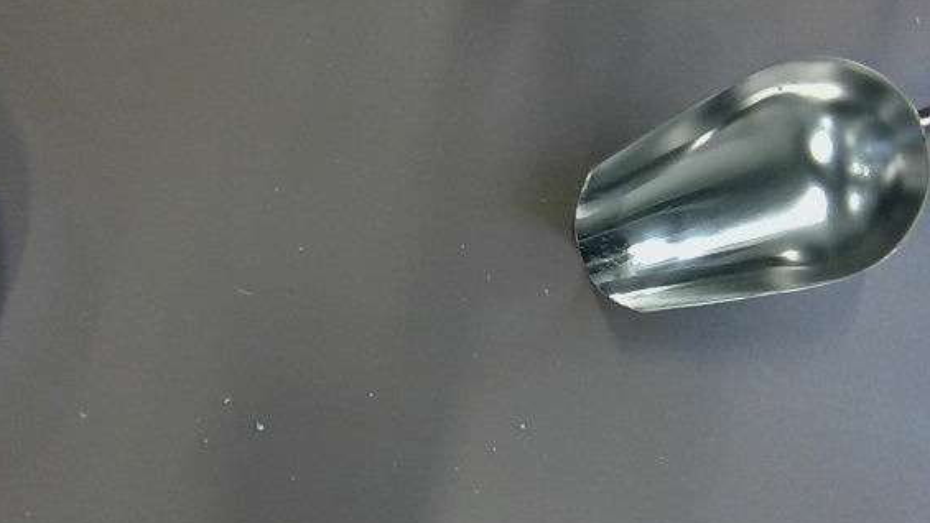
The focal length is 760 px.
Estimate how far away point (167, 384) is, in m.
0.342
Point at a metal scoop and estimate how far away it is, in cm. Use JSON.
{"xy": [759, 185], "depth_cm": 33.0}
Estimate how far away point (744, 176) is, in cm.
33.1
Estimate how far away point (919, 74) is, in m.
0.363
